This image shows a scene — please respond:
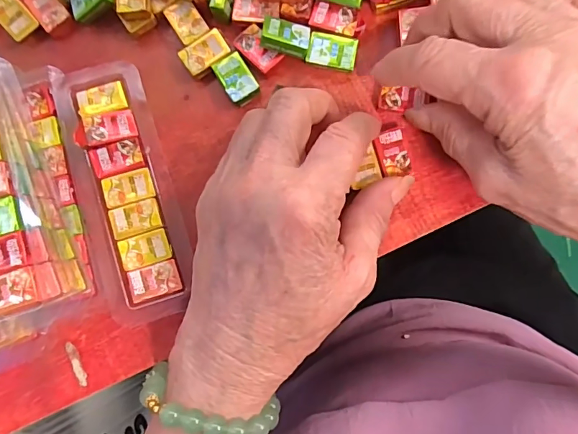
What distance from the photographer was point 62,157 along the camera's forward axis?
235 millimetres

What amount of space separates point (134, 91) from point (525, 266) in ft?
1.08

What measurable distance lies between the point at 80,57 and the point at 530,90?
0.23 m

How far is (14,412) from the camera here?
23.1cm

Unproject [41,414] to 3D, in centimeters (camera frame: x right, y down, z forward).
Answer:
(-13.3, 10.6, 23.1)

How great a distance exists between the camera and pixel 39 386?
0.23 metres

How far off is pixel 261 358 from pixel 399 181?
0.11m

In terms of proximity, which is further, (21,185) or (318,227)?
(21,185)

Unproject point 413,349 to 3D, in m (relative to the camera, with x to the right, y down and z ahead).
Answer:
(0.090, 0.096, 0.315)

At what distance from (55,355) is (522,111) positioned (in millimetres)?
245

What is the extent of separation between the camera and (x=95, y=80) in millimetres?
238

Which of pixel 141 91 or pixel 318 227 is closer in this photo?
pixel 318 227

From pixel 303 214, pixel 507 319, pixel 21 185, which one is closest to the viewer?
pixel 303 214

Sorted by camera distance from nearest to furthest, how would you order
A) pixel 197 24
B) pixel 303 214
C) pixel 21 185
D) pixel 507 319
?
1. pixel 303 214
2. pixel 21 185
3. pixel 197 24
4. pixel 507 319

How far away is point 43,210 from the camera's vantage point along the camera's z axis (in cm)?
21.4

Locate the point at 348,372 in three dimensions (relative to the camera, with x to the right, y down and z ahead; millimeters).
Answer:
(42, 109, 302)

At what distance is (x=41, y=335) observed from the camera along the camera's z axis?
8.89 inches

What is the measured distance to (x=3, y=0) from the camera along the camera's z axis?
239mm

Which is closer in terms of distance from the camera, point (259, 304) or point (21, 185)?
point (259, 304)

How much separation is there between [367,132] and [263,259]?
7.6 cm

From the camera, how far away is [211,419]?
0.18 meters

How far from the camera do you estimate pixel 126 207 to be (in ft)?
0.74

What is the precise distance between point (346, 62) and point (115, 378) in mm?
205
